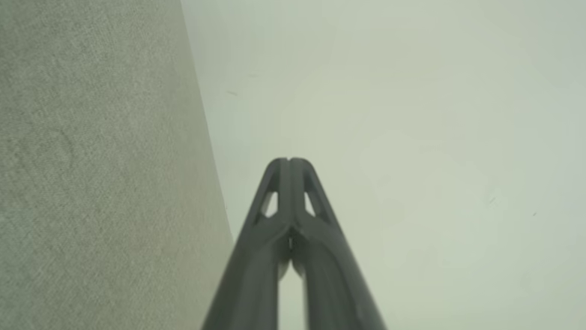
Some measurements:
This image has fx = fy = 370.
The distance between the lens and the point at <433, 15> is 46.8 centimeters.
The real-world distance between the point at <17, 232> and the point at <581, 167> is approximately 70.2 centimeters.
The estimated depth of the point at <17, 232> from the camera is 15.3 centimeters.
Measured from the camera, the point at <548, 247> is 65.2 centimeters away.
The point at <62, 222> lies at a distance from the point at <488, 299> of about 78.2 centimeters.
